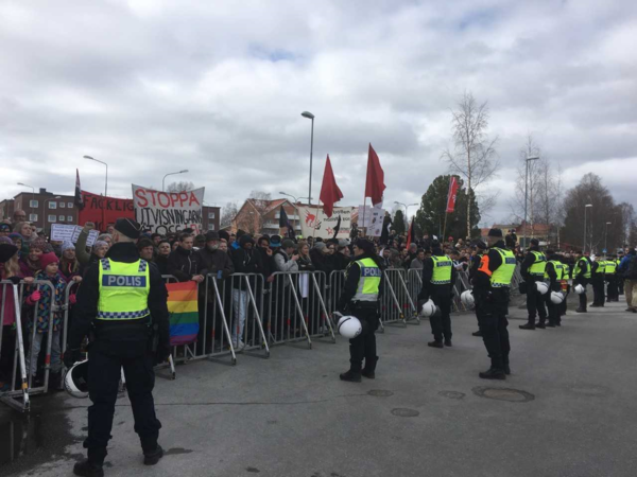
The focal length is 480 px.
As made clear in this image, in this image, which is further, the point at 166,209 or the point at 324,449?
the point at 166,209

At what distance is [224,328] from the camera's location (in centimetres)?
739

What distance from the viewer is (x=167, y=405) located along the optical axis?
513 centimetres

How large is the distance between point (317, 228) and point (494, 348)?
865 cm

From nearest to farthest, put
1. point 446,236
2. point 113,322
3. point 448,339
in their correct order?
point 113,322 < point 448,339 < point 446,236

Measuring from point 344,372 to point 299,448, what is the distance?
2611 millimetres

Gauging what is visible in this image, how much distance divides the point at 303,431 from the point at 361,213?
11579mm

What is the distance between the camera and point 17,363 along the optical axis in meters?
5.47

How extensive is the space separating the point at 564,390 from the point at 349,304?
9.27 ft

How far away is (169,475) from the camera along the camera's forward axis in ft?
11.7

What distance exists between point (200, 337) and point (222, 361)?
1.84 feet

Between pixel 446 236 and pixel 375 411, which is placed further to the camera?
pixel 446 236

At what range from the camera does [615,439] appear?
172 inches

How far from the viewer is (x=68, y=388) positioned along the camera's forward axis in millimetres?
3863

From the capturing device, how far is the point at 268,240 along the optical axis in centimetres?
857

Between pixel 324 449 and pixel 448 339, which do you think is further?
pixel 448 339

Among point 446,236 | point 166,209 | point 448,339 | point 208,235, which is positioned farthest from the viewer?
point 446,236

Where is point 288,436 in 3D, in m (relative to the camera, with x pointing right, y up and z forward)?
(-0.27, -1.78, 4.34)

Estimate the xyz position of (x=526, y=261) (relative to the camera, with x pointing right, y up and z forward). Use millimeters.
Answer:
(4493, -494, 10430)

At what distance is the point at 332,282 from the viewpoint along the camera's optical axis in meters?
9.43

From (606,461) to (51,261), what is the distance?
603 centimetres

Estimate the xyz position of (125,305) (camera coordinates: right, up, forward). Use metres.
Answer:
(-1.46, -0.51, 3.66)

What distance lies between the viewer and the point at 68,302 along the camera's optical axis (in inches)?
220
